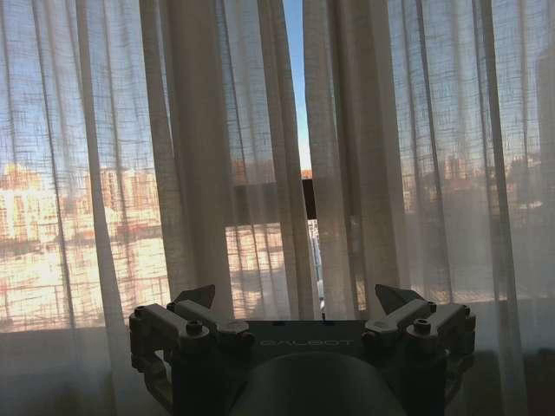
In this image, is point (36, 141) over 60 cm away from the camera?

Yes.

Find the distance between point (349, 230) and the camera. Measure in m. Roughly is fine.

Its depth is about 0.97 m.

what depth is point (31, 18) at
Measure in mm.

Its depth is about 1121 mm.

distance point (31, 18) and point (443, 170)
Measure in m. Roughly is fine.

Roughly 1.40 m in a straight line.

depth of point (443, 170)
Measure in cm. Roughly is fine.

Roughly 98 cm from the viewpoint.

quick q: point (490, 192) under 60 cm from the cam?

No.

